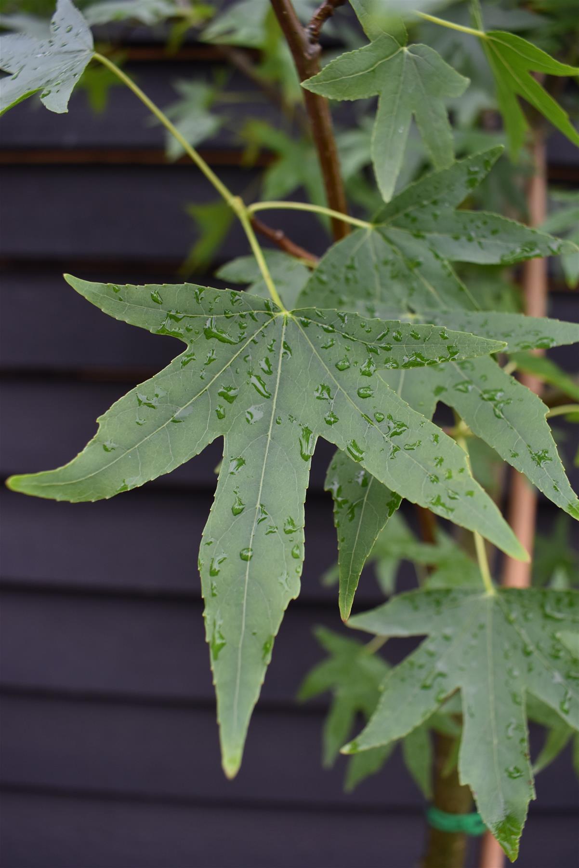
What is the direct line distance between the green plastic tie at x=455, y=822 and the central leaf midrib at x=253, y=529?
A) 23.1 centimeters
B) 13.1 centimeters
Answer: A
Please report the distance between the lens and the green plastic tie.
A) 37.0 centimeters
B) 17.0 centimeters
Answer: A
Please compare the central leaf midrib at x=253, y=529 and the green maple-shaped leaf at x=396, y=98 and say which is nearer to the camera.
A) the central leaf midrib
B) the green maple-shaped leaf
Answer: A
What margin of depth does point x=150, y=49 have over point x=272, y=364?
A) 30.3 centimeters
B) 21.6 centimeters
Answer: A
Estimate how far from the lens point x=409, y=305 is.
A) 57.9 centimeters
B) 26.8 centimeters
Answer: B
